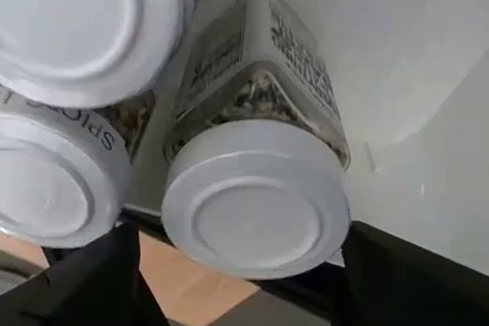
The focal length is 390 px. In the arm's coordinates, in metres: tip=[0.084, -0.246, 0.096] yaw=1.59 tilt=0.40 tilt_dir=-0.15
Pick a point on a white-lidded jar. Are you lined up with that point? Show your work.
White-lidded jar: at (257, 194)
Going straight down, the gripper lands at: (236, 241)
Offset right in the image ≈ 0.004 m
Offset up in the image ≈ 0.027 m
Image right, in the arm's axes = (cos(yaw), sin(yaw)) = (cos(1.59), sin(1.59)) = (-0.019, 1.000)
Image up, in the arm's axes = (-sin(yaw), cos(yaw)) = (-1.000, -0.019)
Move = offset right · image right + offset up · image up = 0.004 · (-0.019, 1.000) + 0.027 · (-1.000, -0.019) = (-0.027, 0.003) m
New position = tip + move = (0.084, -0.246) + (-0.027, 0.003) = (0.057, -0.243) m
Distance to move = √((-0.027)² + 0.003²) = 0.027 m
Lined up (within 0.02 m)? 0.027 ≥ 0.02, so no
